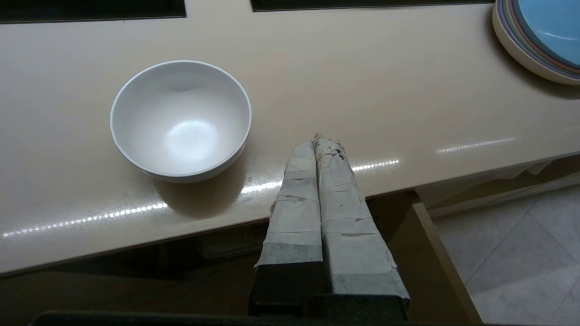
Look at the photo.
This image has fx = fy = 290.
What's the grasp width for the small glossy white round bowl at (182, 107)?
About 11.5 cm
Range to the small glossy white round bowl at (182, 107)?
About 29.4 cm
